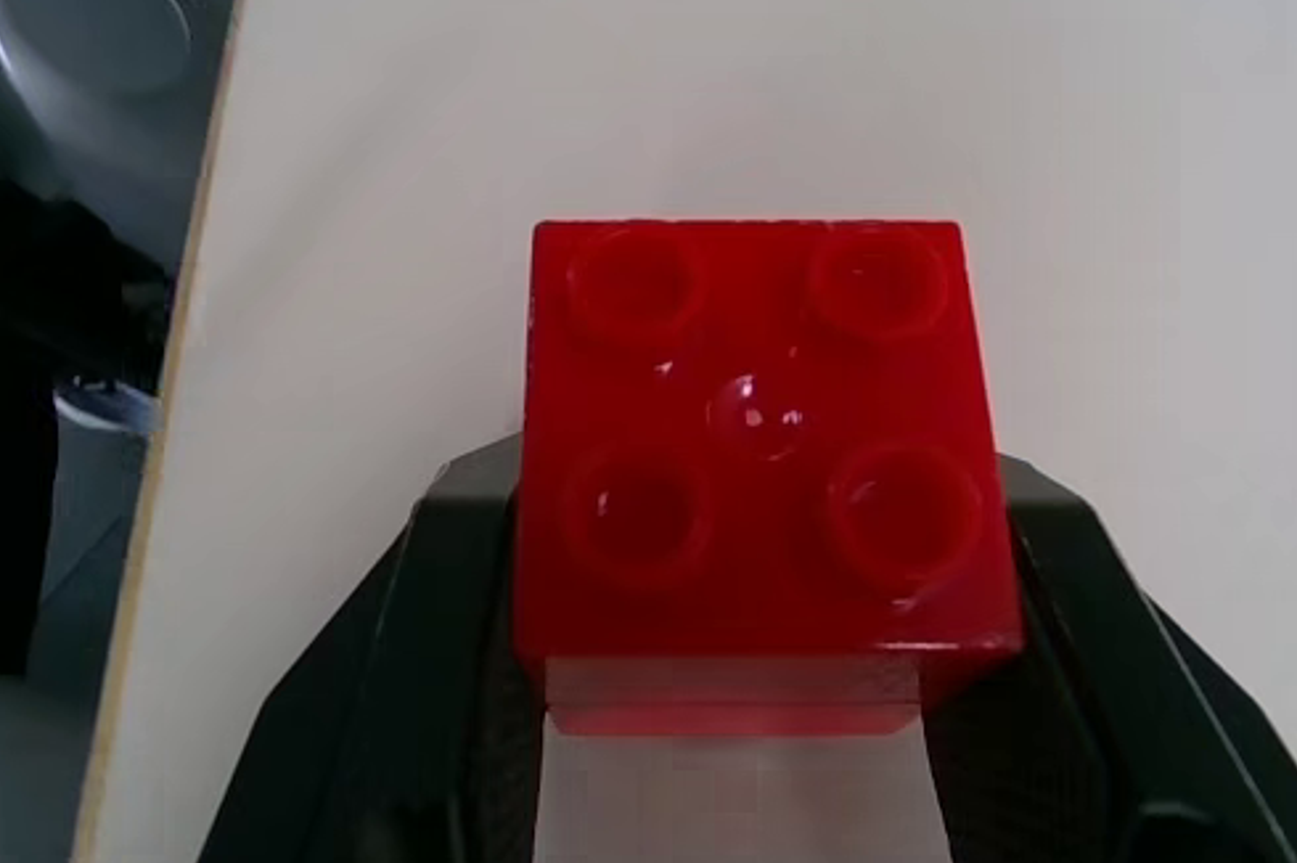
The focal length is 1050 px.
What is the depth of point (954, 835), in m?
0.08
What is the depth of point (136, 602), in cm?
10.9
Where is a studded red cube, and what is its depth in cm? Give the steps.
Pixel: (763, 520)
Edge pixels: (522, 477), (999, 477)
Size in pixels = 999 - 522 = 477 px
True size: about 3.2 cm
Distance = focal length * true size / size in pixels = 1050 * 3.2 / 477 = 7.0 cm
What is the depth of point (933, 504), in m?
0.07
